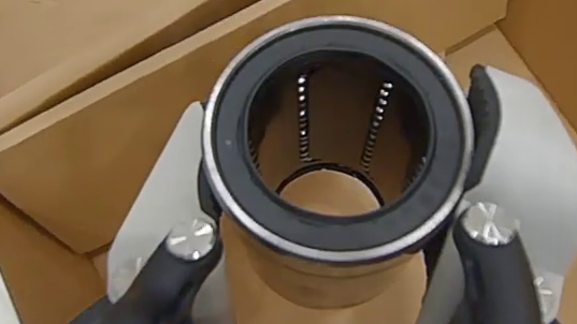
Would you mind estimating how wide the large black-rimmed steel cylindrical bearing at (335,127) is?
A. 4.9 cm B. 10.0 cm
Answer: A
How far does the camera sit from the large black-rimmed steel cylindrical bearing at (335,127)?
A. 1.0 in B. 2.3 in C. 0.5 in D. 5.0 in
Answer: D
